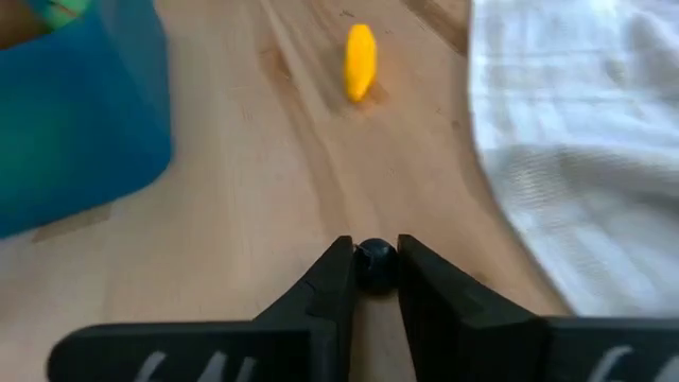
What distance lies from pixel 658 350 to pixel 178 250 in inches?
5.22

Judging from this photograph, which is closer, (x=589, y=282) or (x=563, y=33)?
(x=589, y=282)

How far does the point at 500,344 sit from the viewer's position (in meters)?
0.046

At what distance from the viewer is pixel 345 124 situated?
162 millimetres

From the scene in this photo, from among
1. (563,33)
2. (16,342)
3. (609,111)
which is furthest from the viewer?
(563,33)

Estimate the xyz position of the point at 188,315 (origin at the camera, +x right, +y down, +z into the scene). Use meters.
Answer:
(-0.051, 0.040, 0.111)

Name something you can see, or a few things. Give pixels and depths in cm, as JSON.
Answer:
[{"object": "small dark ball", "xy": [373, 264], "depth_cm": 10.3}]

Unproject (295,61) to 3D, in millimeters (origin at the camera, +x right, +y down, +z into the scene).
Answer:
(-30, -78, 205)

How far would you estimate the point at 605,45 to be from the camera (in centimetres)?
16.6

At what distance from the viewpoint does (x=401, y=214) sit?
0.125m

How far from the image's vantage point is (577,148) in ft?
0.395

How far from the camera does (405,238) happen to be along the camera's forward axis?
0.102 meters

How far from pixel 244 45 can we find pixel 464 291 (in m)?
0.219

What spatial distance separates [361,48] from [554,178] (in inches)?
4.52

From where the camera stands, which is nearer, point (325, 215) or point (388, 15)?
point (325, 215)

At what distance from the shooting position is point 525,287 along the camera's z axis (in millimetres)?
103

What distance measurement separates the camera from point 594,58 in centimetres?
16.3

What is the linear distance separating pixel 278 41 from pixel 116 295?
0.175 meters
